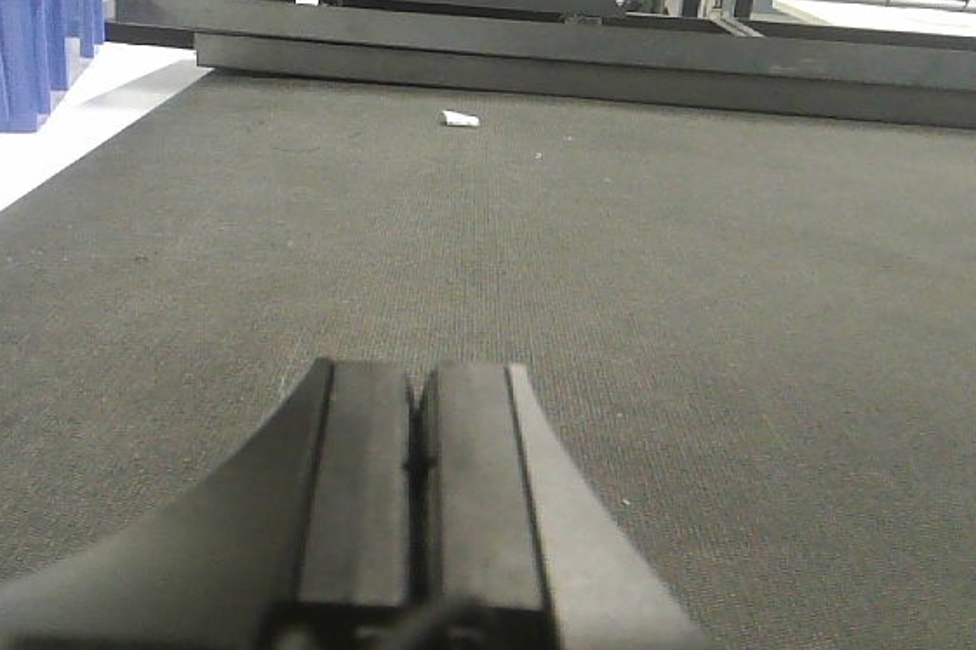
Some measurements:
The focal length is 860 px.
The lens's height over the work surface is 217 millimeters.
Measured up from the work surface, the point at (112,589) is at 165 millimeters.
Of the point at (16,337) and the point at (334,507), the point at (16,337) is lower.
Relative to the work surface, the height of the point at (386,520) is 161 millimeters.
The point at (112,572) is 164 millimeters above the work surface.
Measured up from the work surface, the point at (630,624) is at 163 millimeters.
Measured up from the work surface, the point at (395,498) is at 161 millimeters.
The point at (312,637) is 160 millimeters above the work surface.
